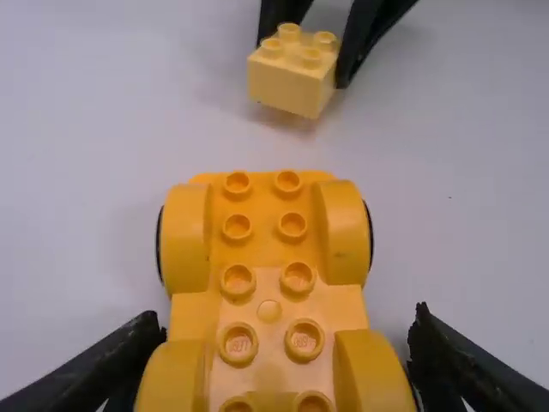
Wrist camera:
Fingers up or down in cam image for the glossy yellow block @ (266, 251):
up
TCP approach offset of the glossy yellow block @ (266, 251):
1 cm
